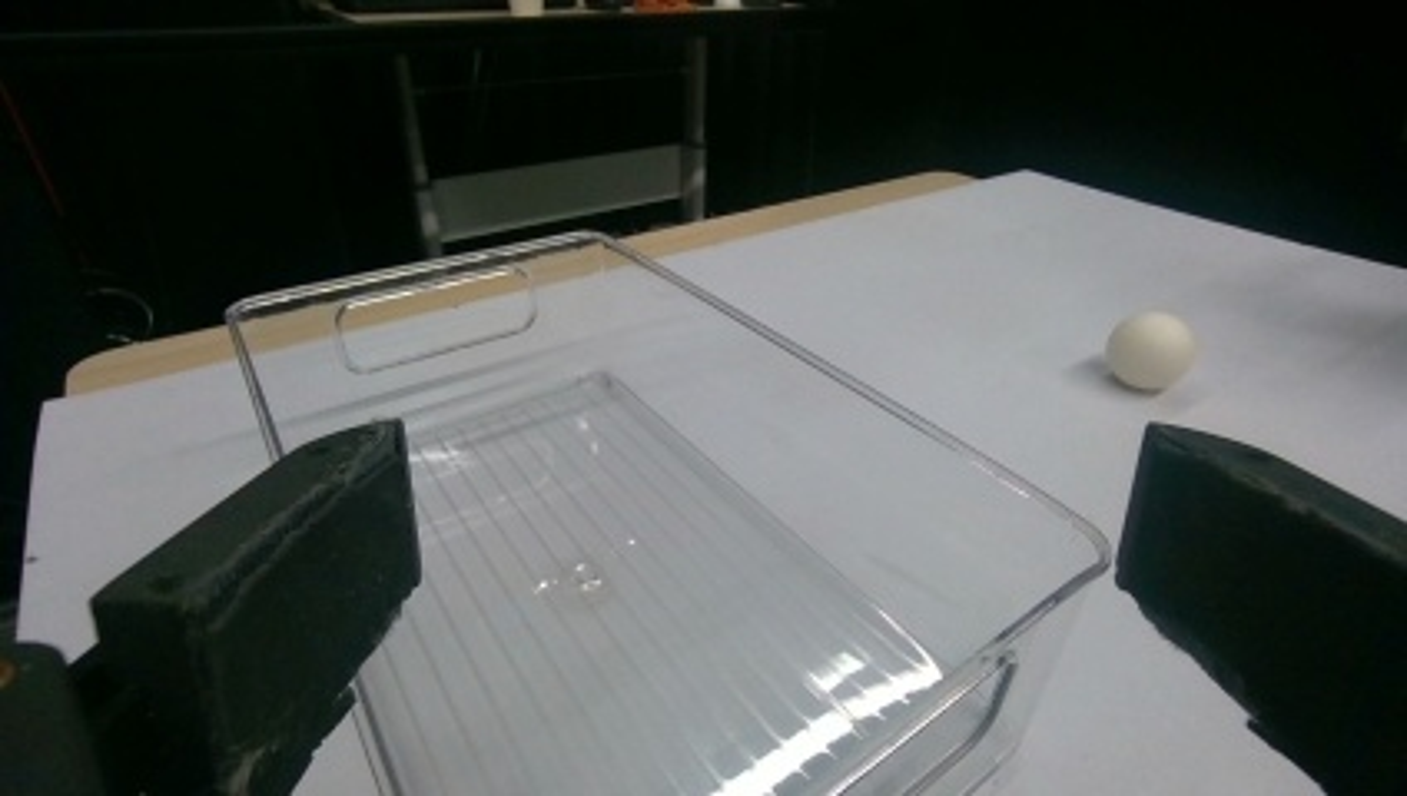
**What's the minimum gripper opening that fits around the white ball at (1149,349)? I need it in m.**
Approximately 0.042 metres.

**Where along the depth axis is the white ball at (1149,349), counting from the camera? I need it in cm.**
The depth is 36.1 centimetres.

